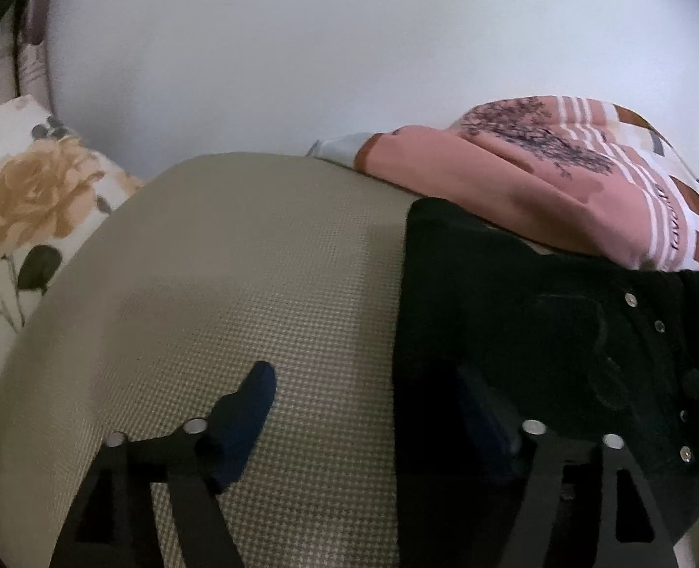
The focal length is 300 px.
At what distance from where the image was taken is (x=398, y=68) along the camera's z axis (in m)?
0.31

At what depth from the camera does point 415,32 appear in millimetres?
269

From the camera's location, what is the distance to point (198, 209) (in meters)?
0.23

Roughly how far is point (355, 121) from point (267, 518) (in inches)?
16.76

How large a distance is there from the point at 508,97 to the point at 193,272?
412mm

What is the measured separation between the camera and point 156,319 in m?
0.15

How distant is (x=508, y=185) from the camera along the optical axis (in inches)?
8.32

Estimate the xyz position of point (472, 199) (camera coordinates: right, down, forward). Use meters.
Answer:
(0.104, -0.073, 0.235)

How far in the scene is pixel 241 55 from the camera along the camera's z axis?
1.019 feet

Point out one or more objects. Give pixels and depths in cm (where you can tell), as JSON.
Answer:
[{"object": "pink striped printed pillow", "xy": [558, 185], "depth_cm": 19.0}, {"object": "floral cushion", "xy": [25, 220]}, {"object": "black pants", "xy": [533, 347], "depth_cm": 11.5}, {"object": "beige woven cushion", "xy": [245, 298], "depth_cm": 16.8}, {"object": "white wall", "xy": [313, 53], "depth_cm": 30.8}]

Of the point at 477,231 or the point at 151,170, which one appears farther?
the point at 151,170

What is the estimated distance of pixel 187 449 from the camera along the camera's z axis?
62 millimetres

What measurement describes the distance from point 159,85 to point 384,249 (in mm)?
472

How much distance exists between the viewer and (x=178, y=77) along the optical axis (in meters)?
0.33

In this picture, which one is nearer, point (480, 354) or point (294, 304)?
point (480, 354)

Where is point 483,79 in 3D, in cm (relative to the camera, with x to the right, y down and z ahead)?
(17.0, -26.7, 29.5)

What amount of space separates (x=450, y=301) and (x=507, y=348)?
0.03 m

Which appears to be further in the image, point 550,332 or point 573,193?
point 573,193
